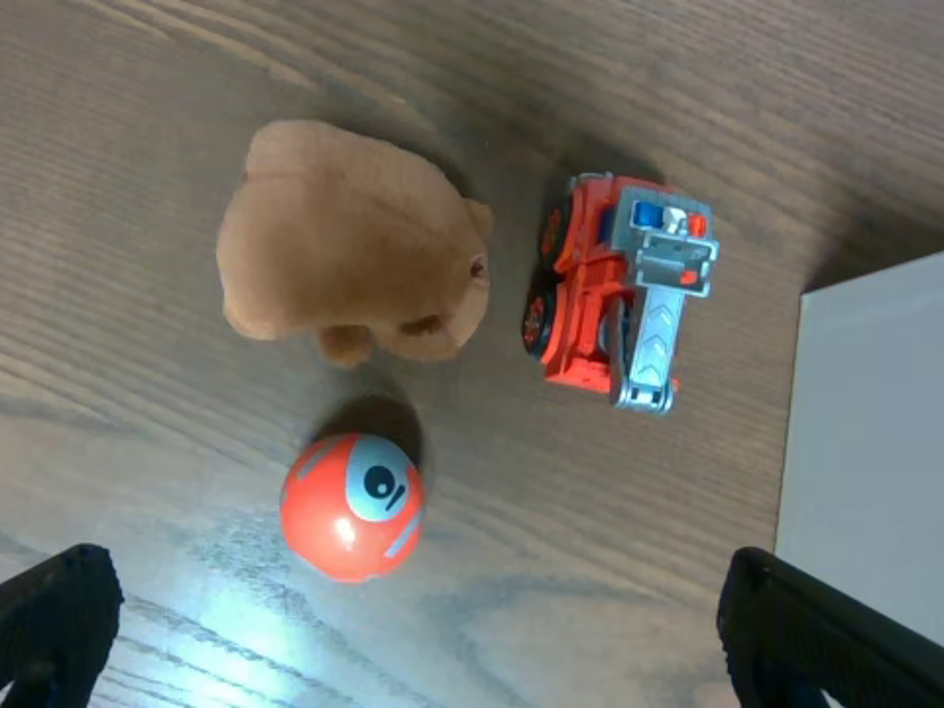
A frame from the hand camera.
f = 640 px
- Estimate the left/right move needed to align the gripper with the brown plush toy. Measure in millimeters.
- left 18 mm
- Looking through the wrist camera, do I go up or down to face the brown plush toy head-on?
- up
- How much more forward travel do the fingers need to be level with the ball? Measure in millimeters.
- about 116 mm
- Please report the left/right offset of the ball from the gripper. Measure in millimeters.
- left 21 mm
